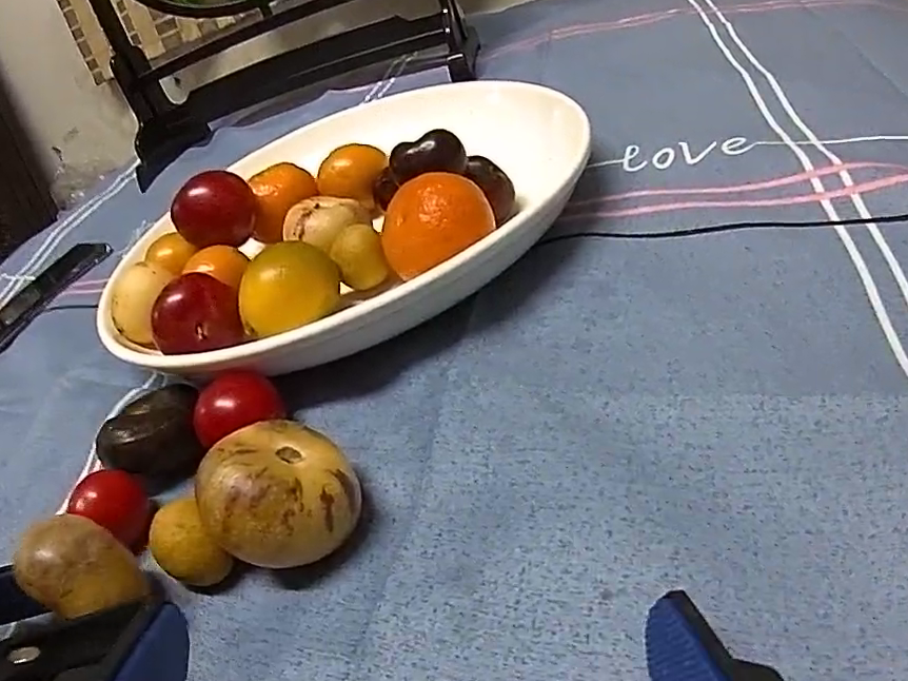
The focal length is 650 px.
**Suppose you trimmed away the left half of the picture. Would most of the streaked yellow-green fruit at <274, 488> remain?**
no

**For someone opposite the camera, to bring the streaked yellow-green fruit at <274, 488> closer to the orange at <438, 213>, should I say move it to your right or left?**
left

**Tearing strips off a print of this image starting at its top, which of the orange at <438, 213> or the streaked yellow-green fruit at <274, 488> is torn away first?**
the orange

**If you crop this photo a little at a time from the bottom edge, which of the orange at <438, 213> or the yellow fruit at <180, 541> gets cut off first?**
the yellow fruit

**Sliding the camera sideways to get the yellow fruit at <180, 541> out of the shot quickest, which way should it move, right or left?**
right

